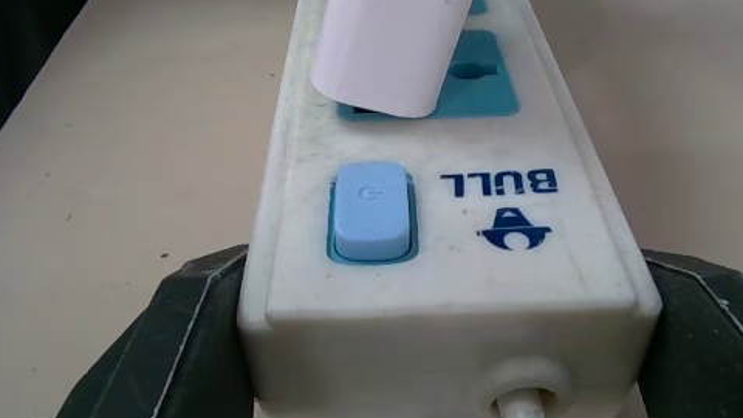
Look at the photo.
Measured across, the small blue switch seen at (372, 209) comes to 1.1 centimeters.
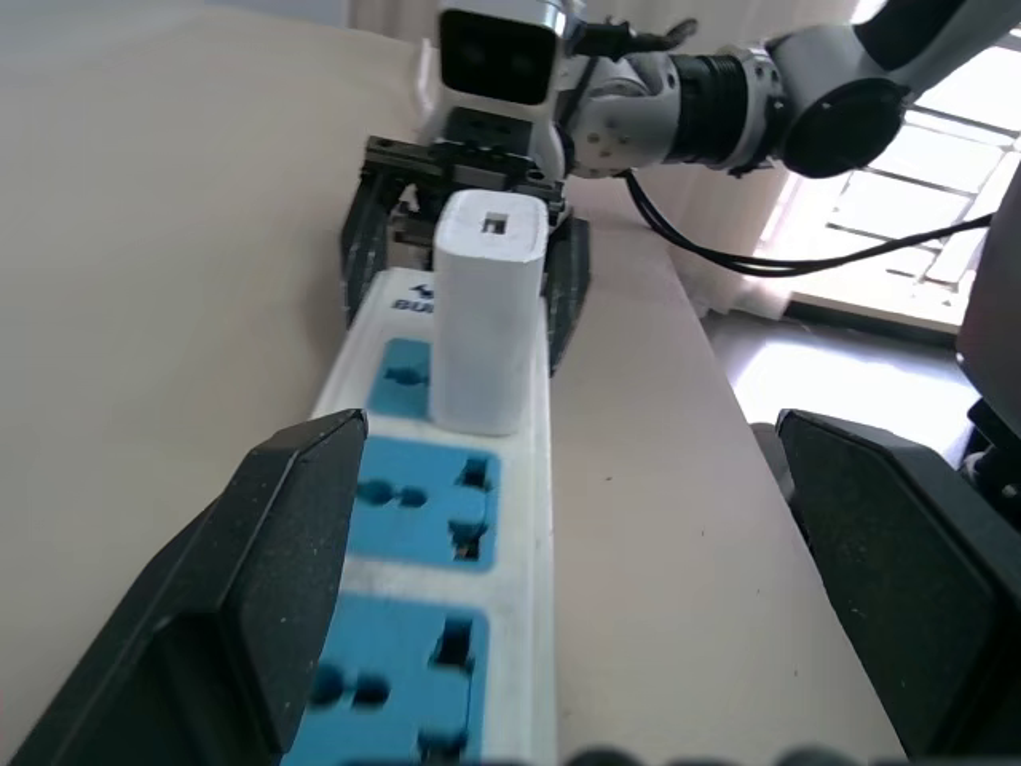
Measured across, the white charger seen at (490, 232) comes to 2.3 centimeters.
